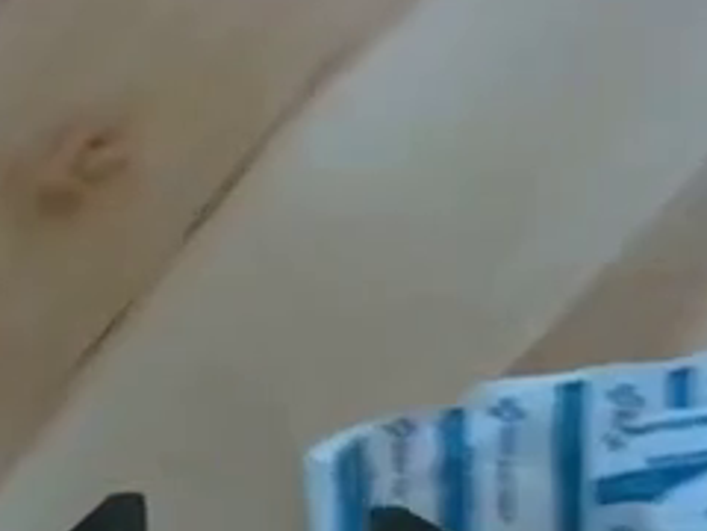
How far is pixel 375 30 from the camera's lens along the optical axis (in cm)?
12.9

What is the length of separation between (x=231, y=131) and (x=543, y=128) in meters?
0.041

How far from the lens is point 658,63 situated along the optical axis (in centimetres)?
13.7

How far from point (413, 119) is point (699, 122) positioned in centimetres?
3.8

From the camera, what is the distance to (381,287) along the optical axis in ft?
0.442

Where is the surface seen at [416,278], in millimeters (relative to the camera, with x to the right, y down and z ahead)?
(8, 2, 135)

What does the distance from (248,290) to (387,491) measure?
0.114ft

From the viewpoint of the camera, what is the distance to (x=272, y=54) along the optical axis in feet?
0.418

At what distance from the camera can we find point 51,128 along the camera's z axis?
0.123m

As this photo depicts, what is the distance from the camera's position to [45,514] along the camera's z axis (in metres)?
0.131

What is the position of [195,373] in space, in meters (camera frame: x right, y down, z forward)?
(-0.022, 0.015, 0.132)

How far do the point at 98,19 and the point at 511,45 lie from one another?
2.10 inches

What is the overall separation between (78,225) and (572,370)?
72 mm

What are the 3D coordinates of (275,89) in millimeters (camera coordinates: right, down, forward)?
(-11, -23, 128)

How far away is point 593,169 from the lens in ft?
0.451

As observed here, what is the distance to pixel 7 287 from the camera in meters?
0.125

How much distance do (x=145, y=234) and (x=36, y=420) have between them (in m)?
0.031

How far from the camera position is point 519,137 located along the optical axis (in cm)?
13.5
